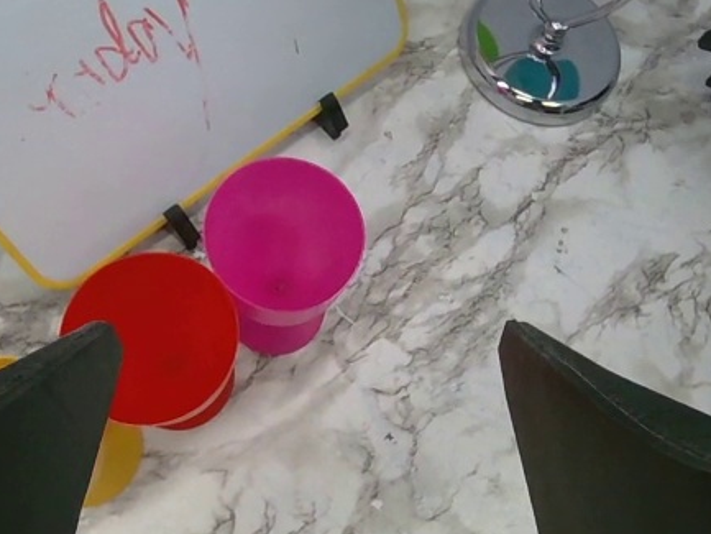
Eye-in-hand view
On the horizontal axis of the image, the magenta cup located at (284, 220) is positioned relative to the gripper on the left.
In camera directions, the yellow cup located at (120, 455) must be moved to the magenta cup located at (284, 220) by 11.1 centimetres right, 15.4 centimetres up and 2.6 centimetres back.
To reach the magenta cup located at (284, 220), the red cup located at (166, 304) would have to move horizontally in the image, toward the right.
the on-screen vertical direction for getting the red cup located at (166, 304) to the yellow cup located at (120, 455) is down
